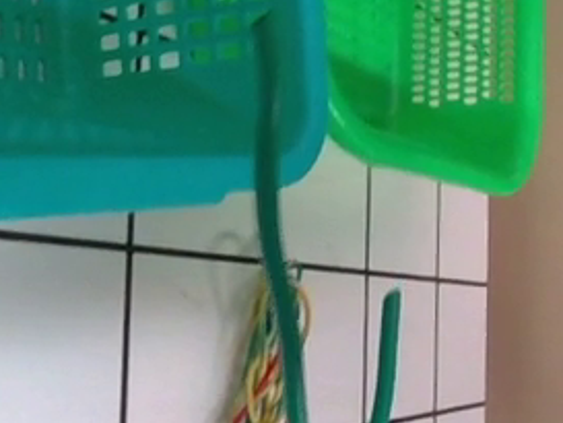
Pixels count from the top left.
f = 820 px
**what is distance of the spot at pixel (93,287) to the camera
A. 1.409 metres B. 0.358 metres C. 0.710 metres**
B

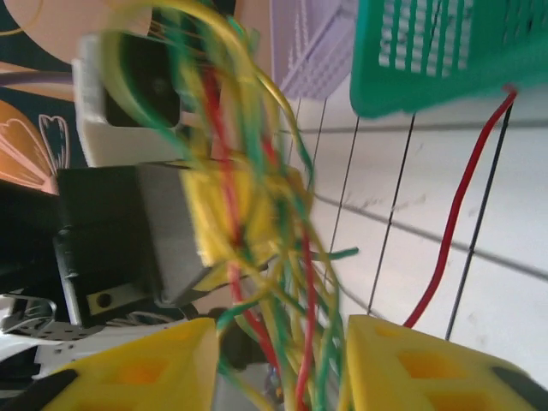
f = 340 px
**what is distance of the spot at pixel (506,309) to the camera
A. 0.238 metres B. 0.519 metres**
A

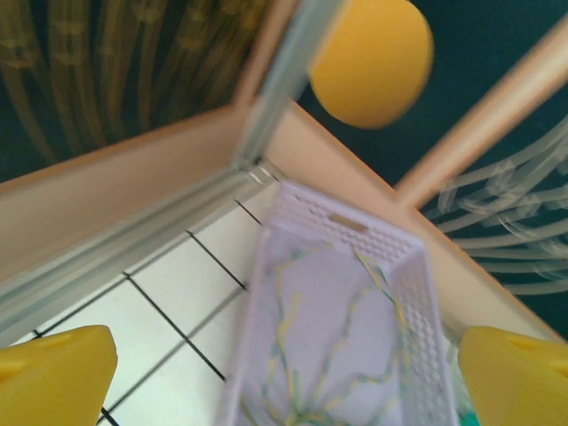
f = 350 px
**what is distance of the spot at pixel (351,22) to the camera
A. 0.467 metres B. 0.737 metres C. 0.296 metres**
A

